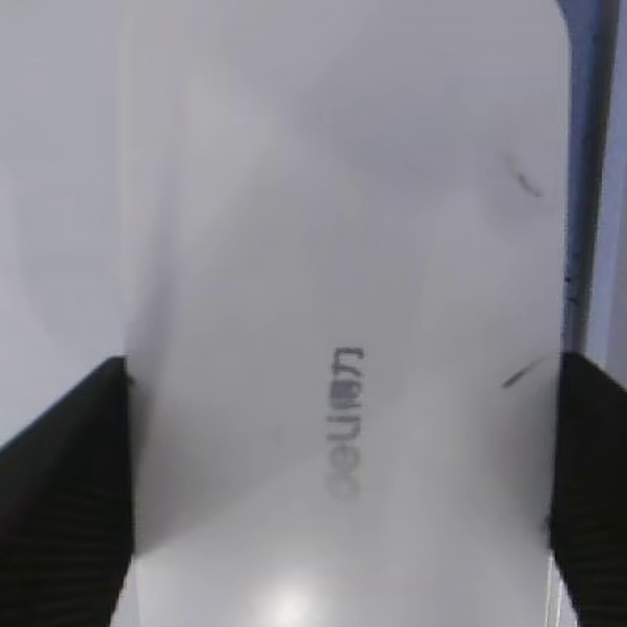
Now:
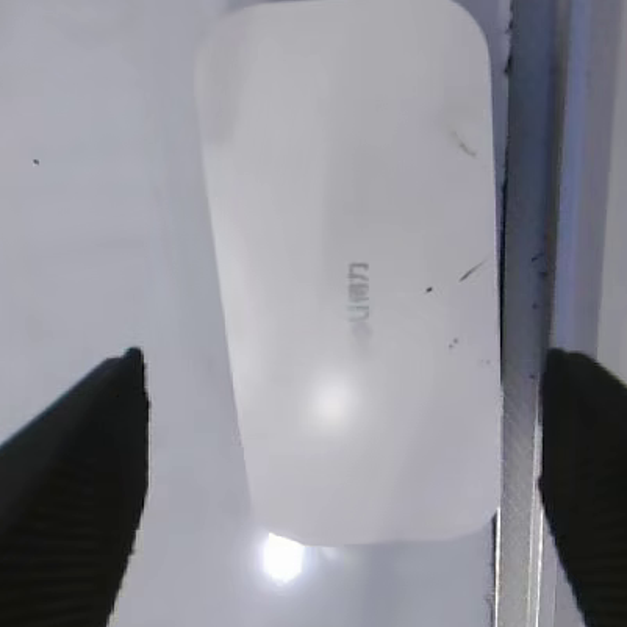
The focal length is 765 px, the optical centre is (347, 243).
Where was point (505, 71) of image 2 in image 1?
hidden
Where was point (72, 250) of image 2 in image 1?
out of view
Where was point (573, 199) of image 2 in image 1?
[612, 206]
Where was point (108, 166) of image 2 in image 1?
[32, 167]
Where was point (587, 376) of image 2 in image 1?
on the gripper
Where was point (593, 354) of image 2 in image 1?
out of view
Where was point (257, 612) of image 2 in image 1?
out of view
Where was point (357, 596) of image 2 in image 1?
out of view
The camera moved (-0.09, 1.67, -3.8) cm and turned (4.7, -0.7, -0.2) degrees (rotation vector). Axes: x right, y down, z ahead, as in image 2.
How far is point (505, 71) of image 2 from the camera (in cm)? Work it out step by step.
In image 1: hidden, so can't triangulate
Estimated depth ≈ 18.5 cm
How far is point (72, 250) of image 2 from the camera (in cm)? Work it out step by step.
In image 1: out of view, so can't triangulate
Estimated depth ≈ 20.1 cm
